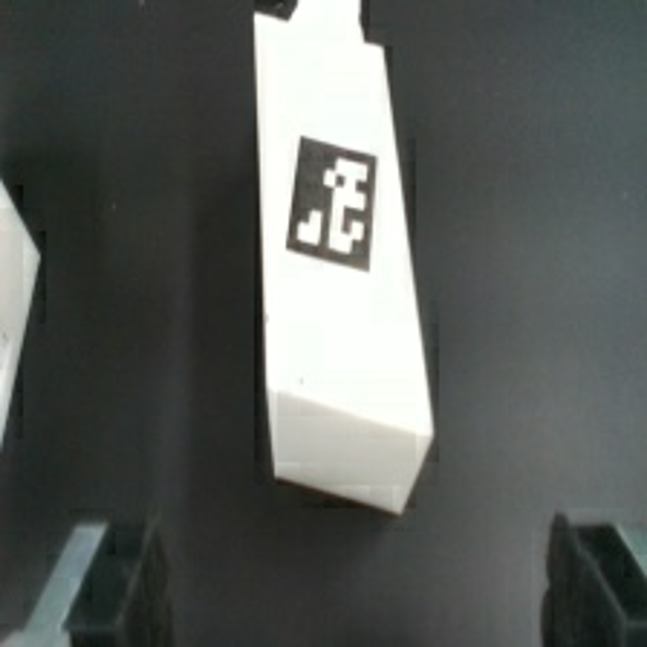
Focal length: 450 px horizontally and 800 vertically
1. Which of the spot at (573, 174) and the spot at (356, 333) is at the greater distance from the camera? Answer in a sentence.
Of the spot at (573, 174) and the spot at (356, 333), the one farther from the camera is the spot at (573, 174).
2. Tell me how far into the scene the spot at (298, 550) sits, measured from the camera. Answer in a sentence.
The depth of the spot at (298, 550) is 12.0 cm.
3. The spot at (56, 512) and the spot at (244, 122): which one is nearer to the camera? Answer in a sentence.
Of the spot at (56, 512) and the spot at (244, 122), the one in front from the camera's view is the spot at (56, 512).
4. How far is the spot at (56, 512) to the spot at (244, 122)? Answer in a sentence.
A straight line from the spot at (56, 512) to the spot at (244, 122) would be 8.8 cm long.
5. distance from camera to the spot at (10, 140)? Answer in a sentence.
Along the camera's viewing axis, the spot at (10, 140) is 15.1 cm out.
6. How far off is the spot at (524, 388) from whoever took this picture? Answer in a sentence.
The camera is separated from the spot at (524, 388) by 13.6 cm.
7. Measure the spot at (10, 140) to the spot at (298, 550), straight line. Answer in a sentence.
In the real scene, the spot at (10, 140) and the spot at (298, 550) are separated by 12.2 cm, point to point.
